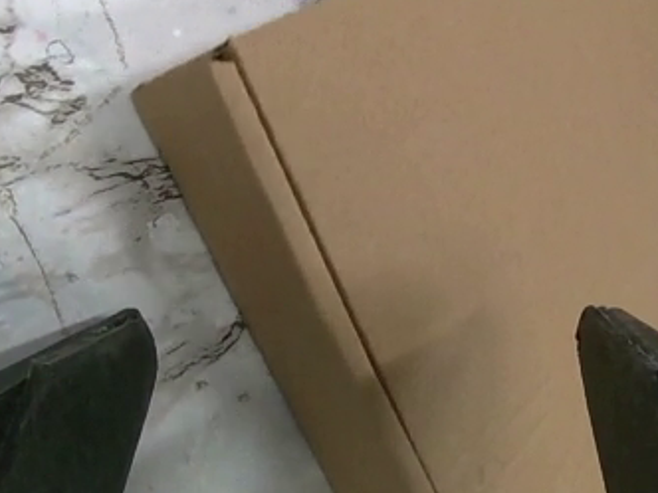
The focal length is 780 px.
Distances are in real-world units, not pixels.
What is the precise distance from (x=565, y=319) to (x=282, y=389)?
73mm

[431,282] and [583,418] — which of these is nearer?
[431,282]

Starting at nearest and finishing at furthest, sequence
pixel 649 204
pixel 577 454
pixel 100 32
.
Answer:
pixel 100 32 < pixel 577 454 < pixel 649 204

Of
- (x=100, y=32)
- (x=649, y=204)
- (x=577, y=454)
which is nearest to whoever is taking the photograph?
(x=100, y=32)

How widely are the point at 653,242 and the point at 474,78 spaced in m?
0.088

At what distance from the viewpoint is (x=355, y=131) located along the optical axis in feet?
0.495

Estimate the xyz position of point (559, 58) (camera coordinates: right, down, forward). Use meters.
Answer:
(0.060, -0.049, 0.198)

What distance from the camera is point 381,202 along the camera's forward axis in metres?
0.154

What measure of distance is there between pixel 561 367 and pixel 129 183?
0.111 meters

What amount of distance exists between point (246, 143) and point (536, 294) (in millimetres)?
85

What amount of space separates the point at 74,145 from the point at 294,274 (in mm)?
49

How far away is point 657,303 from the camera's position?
22.3 centimetres

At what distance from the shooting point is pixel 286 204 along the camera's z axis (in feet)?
0.462

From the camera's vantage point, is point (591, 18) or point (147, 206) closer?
point (147, 206)

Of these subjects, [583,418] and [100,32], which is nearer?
[100,32]

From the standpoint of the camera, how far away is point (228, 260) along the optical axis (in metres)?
0.163

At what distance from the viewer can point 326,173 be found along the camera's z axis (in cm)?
14.6

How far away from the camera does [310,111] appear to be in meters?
0.144

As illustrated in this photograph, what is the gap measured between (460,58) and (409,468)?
0.293 feet

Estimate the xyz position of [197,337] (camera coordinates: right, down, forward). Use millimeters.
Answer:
(-27, 19, 165)

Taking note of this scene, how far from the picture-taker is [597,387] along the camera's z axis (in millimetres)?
135

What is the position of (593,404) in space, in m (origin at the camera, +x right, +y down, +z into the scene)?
(0.048, 0.029, 0.139)

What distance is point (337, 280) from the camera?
0.147 m
